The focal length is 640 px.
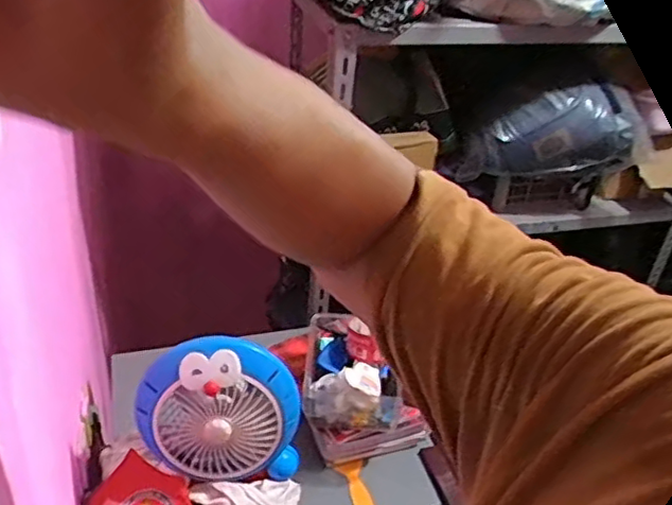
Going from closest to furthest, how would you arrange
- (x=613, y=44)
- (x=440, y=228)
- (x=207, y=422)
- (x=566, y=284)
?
(x=566, y=284)
(x=440, y=228)
(x=207, y=422)
(x=613, y=44)

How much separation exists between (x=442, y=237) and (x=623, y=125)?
1361 millimetres

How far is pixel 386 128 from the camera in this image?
1.46 meters

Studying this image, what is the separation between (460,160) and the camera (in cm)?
156.6

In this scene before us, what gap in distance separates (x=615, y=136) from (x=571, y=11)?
0.35 meters

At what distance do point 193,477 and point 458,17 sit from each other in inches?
38.68

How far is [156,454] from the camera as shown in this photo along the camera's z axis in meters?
0.97

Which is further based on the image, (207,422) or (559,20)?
(559,20)

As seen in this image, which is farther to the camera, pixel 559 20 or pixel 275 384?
pixel 559 20

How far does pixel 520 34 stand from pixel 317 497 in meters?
0.97

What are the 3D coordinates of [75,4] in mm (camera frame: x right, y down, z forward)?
(-51, -49, 126)

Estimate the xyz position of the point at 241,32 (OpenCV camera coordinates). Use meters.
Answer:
(-0.353, -0.818, 2.398)

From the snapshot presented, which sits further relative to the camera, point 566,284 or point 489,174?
point 489,174

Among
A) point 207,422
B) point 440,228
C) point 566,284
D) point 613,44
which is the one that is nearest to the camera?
point 566,284

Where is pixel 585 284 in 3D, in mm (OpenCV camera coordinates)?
(123, 16, 319)

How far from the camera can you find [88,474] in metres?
1.04

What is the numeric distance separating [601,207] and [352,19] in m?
0.92

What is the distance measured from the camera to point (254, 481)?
1.00 m

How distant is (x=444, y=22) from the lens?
4.156 ft

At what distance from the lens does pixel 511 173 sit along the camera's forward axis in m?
1.60

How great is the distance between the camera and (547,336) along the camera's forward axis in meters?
0.32

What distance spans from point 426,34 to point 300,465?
2.736 ft

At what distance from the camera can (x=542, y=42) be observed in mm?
1374
